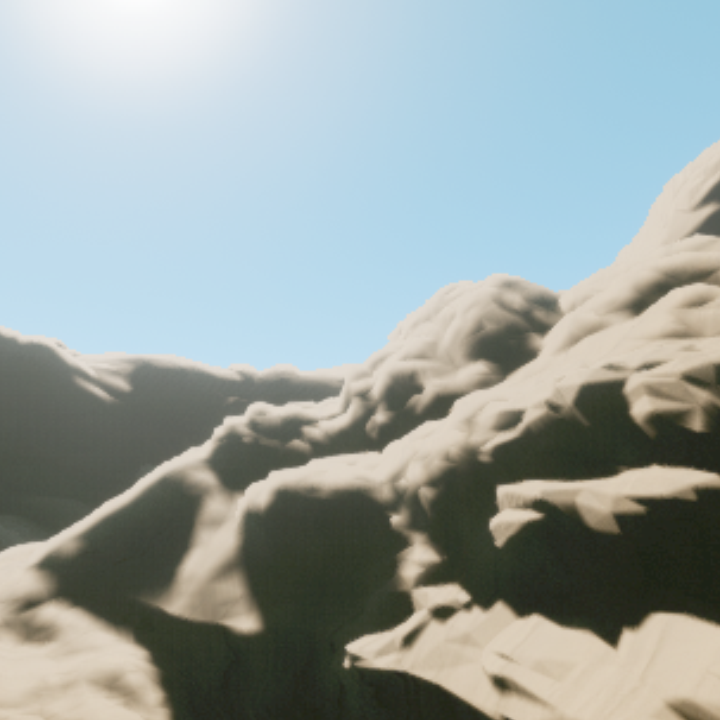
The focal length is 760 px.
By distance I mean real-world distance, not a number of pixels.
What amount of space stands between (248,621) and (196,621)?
2.07 meters

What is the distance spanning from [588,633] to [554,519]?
275 cm

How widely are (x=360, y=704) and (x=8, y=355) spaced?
120 ft

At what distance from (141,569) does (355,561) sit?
8.60 m

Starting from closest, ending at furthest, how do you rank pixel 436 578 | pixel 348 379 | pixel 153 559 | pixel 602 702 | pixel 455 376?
pixel 602 702, pixel 436 578, pixel 153 559, pixel 455 376, pixel 348 379

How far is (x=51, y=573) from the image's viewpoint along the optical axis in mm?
27048

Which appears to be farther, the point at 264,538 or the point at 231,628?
the point at 264,538

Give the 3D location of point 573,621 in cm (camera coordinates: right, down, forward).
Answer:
(417, 529, 1659)

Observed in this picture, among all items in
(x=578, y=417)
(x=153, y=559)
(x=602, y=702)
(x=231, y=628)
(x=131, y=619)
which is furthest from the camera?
(x=153, y=559)

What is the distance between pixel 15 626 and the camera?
80.7 feet

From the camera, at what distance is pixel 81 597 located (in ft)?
87.7

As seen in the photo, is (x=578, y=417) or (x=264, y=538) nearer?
(x=578, y=417)

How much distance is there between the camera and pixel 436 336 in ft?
112

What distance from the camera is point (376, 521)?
2495 cm

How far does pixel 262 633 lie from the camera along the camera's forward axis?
2334cm

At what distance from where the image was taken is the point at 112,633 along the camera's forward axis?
80.4 ft

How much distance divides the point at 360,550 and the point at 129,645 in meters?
8.01

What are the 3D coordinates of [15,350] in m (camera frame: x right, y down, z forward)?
(-22.98, -0.59, 47.55)

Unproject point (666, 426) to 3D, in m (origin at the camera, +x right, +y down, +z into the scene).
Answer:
(6.40, 1.40, 17.67)

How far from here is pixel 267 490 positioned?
85.1ft

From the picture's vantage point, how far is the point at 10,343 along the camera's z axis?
47.6 meters

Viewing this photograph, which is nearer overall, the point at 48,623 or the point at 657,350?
the point at 657,350

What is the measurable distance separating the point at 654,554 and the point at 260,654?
12660 mm
